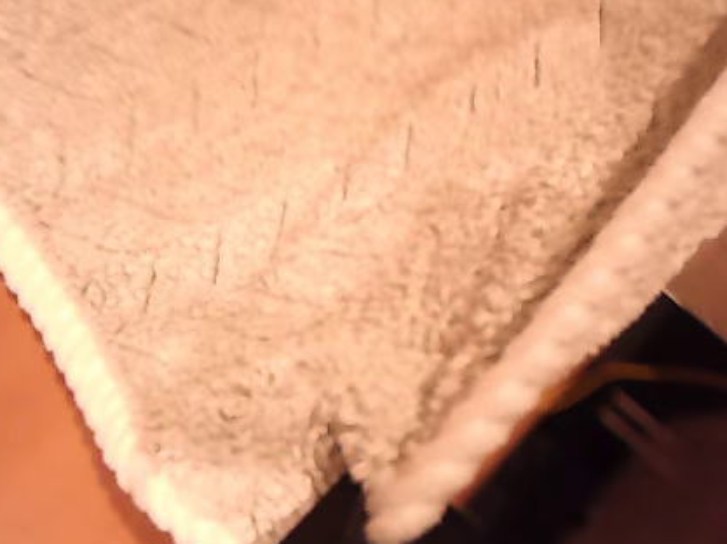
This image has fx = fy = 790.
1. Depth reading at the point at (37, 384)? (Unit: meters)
0.196 m
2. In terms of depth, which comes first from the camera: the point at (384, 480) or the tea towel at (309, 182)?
The point at (384, 480)
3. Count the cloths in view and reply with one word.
One
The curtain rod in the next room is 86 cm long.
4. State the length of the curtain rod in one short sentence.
The curtain rod is 86 cm long.
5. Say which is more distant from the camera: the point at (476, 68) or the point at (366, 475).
The point at (476, 68)
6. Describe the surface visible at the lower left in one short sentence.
It is a plain orange-brown surface.
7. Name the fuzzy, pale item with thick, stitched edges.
A towel or cloth
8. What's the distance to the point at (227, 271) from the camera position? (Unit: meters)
0.185 m
